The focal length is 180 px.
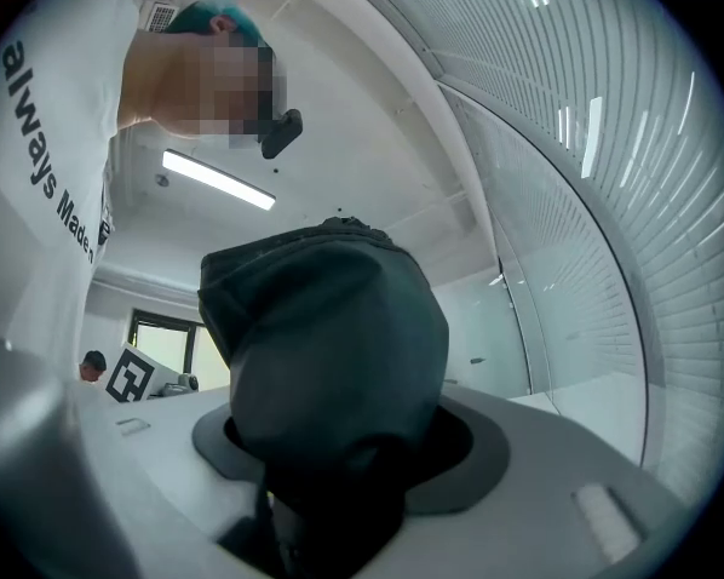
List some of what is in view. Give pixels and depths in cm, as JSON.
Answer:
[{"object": "umbrella", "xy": [322, 348], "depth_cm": 6.2}]

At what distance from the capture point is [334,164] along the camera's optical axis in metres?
2.180

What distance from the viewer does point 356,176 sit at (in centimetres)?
237.5

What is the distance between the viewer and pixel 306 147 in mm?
1917

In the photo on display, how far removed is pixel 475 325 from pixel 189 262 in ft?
16.801

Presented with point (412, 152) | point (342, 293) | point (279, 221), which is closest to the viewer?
point (342, 293)

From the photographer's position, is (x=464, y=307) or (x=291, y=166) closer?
(x=291, y=166)

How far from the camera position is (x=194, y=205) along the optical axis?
2126 mm

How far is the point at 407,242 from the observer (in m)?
3.713

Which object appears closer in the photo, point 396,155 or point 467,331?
point 396,155

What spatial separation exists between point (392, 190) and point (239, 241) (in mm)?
2902

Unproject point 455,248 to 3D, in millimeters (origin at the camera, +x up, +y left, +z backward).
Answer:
(853, -1987, -3621)

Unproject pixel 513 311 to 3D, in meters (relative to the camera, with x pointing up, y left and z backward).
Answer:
(-0.342, -2.339, -2.380)

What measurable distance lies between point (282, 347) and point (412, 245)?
4.021 metres

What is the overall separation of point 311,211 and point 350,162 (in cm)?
103.4

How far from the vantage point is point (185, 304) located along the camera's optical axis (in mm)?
2355

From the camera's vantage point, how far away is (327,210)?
2858 millimetres

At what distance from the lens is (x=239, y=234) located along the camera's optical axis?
9.489 feet
